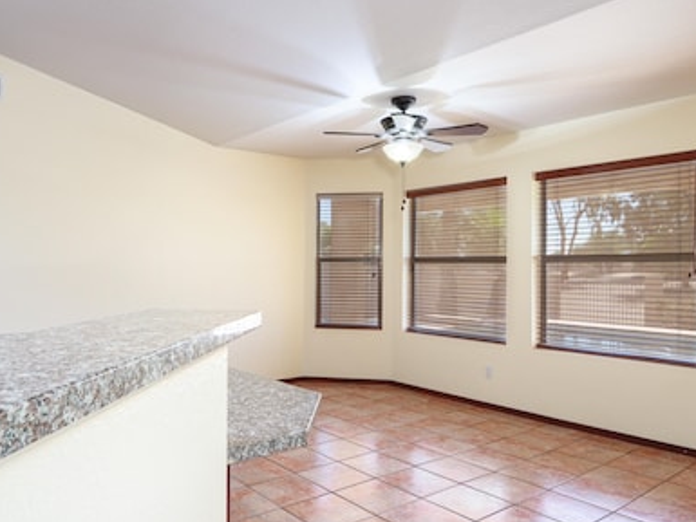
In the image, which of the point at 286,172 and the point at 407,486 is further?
the point at 286,172

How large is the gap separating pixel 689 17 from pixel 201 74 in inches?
105

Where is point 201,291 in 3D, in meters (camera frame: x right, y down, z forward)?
(-1.36, 0.28, 5.11)

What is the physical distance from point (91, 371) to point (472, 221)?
5.12m

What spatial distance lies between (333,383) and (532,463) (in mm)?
2559

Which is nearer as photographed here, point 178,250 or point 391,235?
point 178,250

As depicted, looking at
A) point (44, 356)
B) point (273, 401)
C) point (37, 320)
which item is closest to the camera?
point (44, 356)

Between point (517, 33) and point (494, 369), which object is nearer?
point (517, 33)

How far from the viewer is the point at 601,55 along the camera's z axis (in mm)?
3350

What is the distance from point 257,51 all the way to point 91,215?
1898 mm

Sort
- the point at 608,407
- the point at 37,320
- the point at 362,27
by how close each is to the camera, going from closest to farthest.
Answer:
the point at 362,27 < the point at 37,320 < the point at 608,407

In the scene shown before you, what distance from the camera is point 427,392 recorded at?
5.80 m

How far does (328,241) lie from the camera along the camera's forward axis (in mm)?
6207

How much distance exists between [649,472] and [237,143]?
13.4 feet

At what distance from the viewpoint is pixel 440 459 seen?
3966 mm

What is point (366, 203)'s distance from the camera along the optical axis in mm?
6167

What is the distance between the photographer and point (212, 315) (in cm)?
140

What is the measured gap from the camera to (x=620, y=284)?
459cm

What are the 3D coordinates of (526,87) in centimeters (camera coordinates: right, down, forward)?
(114, -113, 388)

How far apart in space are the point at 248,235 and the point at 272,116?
151 centimetres

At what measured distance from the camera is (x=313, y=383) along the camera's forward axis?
6.10 m

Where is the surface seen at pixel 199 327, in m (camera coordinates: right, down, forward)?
(-0.30, 0.13, 1.10)

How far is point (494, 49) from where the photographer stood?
128 inches
